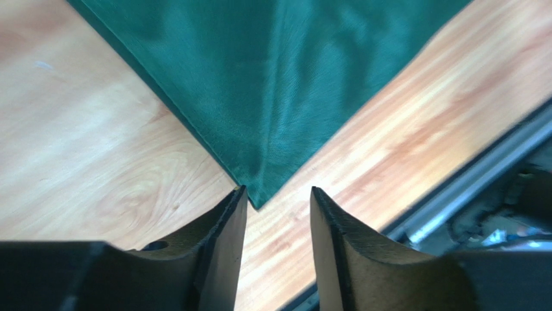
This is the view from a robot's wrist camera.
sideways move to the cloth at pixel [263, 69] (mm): 11 to the left
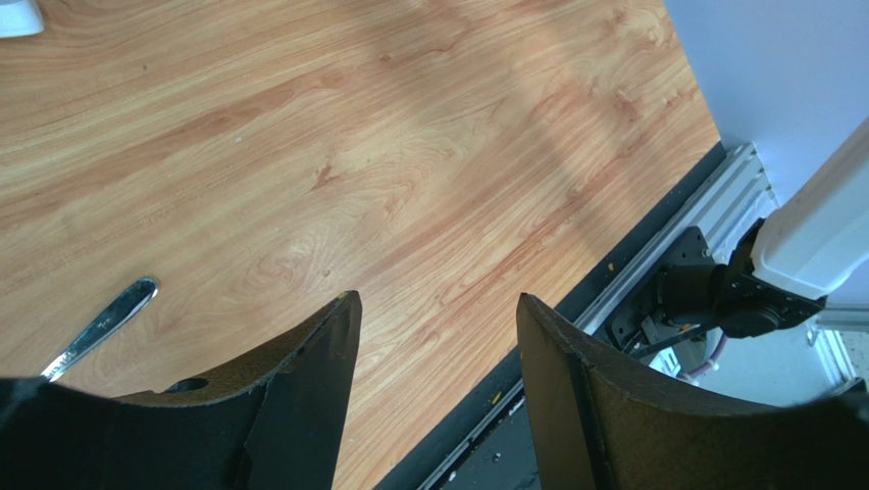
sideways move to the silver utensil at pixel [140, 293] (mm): 174 to the left
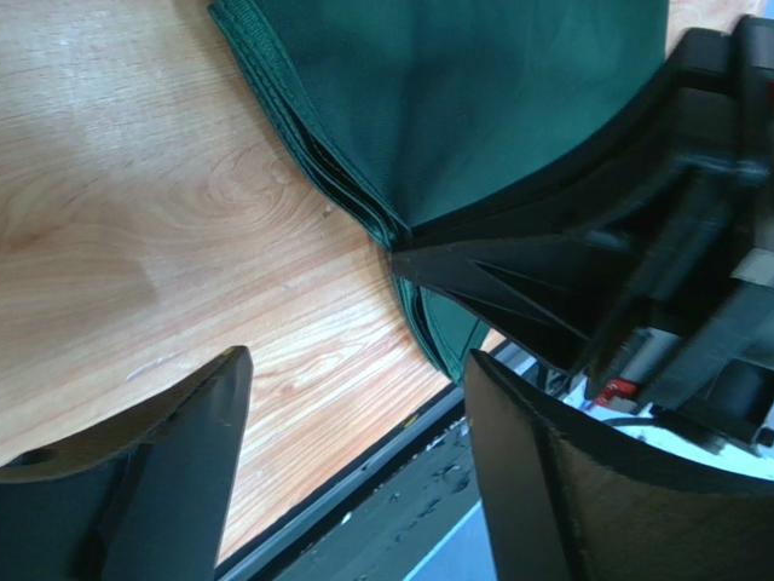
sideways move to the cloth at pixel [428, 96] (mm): 28 to the right
